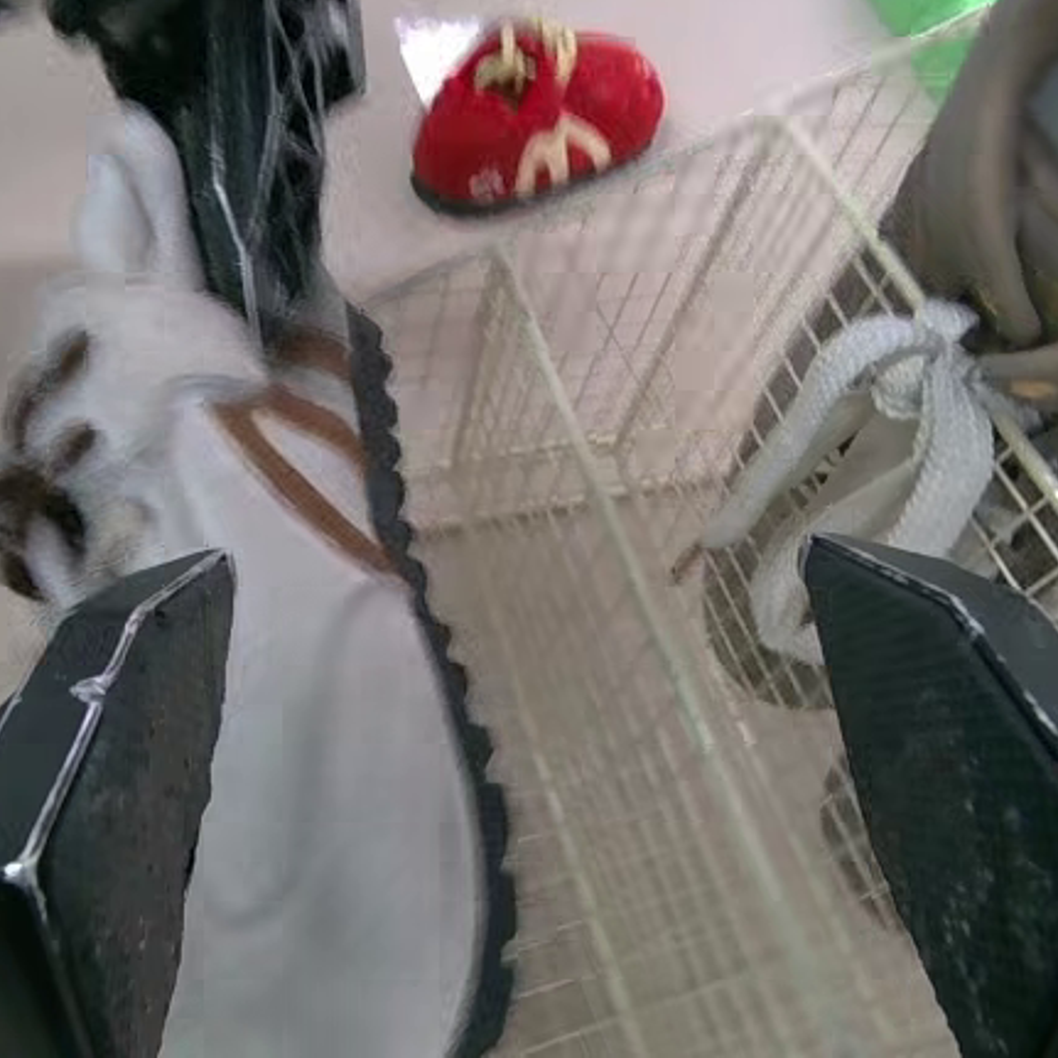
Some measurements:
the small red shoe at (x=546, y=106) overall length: 0.119 metres.
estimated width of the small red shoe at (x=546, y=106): 0.075 metres.
